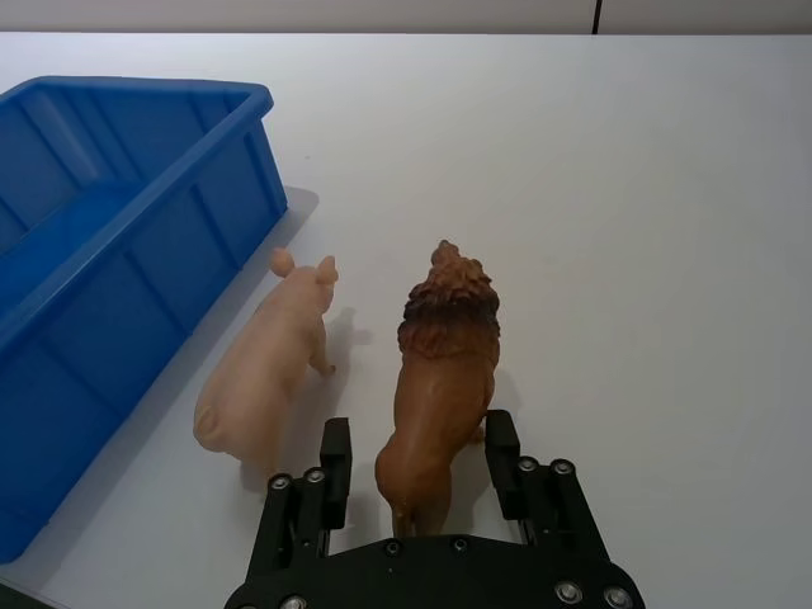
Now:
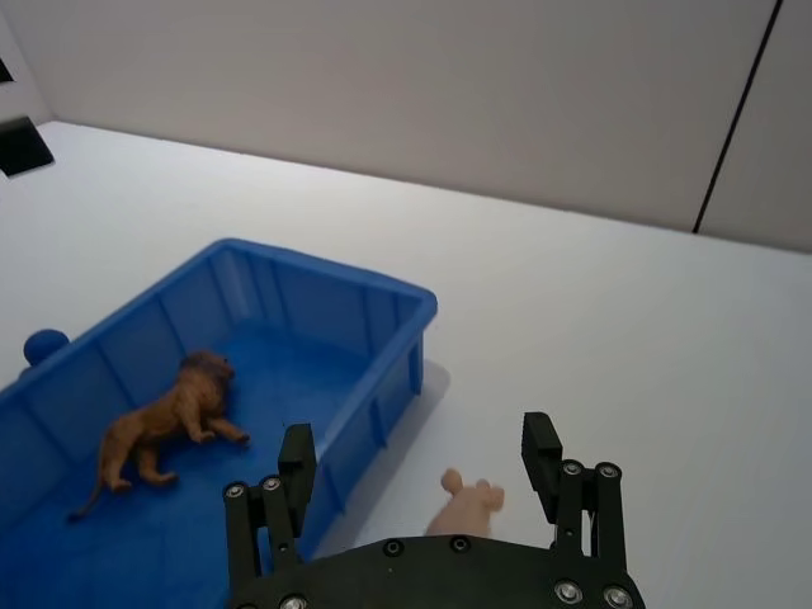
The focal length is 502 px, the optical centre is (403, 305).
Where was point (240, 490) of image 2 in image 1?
on the gripper
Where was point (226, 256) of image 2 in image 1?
[43, 101]
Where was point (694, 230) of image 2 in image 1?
[592, 32]
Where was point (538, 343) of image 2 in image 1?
[417, 154]
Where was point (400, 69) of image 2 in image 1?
out of view
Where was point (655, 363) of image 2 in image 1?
[541, 152]
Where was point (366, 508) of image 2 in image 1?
[217, 328]
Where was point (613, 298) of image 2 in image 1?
[500, 102]
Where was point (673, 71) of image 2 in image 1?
out of view
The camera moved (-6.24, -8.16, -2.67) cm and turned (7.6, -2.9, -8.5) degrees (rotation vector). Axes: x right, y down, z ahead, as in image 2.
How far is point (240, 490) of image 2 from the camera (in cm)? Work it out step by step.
Same point in image 1: it moves with the camera, so can't triangulate
Depth by eye ≈ 14.6 cm
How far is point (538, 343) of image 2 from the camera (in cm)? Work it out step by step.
Same point in image 1: (417, 154)
Lens distortion: small
With the camera's turn undone = (417, 154) rotated by (-7.6, 2.9, 8.5) degrees = (458, 229)
Disparity in y = 229 − 343 = -114 px
Pixels from centre = 229 − 305 = -76 px
Depth = (focal length × move down − pixels from centre × move ahead) / disparity = (502 × (-8.16) − (-76) × (-2.67)) / (-114) = (-4096.32 − 202.92) / (-114) = -4299.24 / (-114) = 37.7 cm
